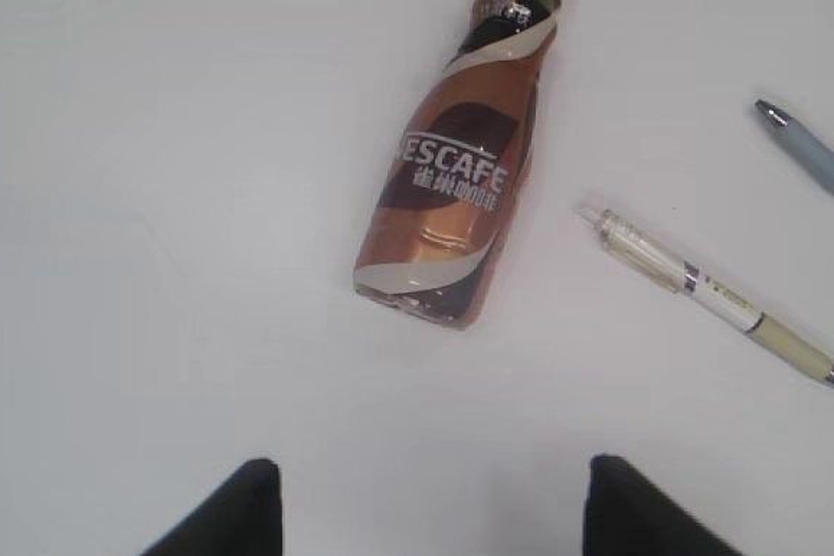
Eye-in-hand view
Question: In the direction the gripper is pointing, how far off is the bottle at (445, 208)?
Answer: 0.179 m

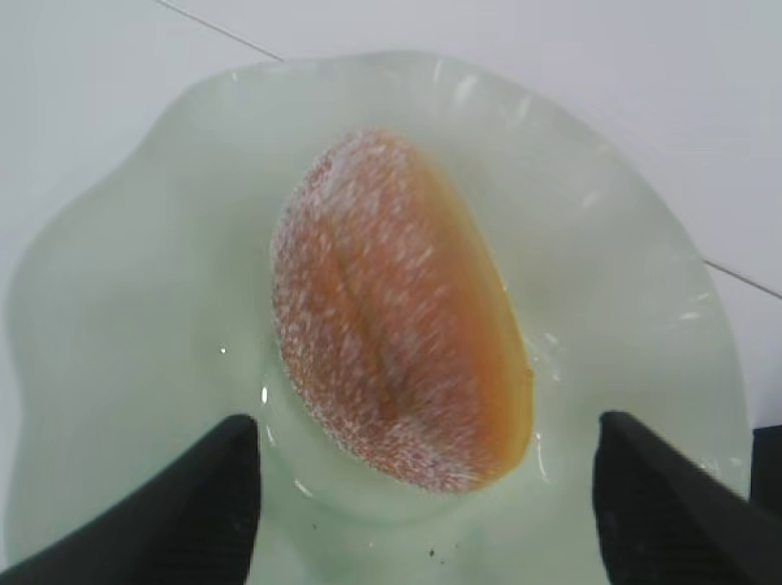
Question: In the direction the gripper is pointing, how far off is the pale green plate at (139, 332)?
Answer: 0.085 m

